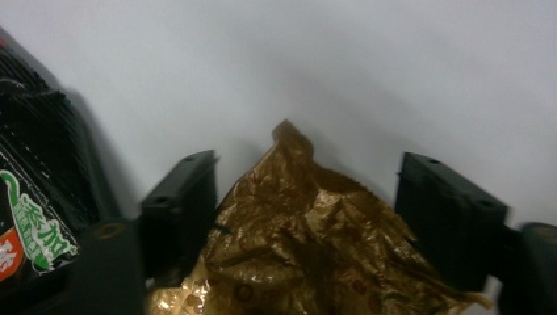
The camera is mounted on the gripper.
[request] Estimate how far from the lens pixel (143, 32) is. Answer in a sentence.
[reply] It's roughly 13.5 cm from the lens.
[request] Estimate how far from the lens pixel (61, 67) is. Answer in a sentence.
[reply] It's roughly 13.2 cm from the lens.
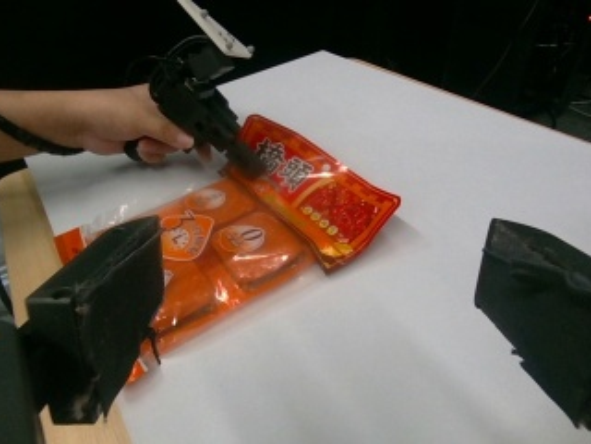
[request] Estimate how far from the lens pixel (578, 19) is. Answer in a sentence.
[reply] It's roughly 150.0 cm from the lens.
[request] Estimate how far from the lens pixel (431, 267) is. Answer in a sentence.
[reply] It's roughly 31.7 cm from the lens.
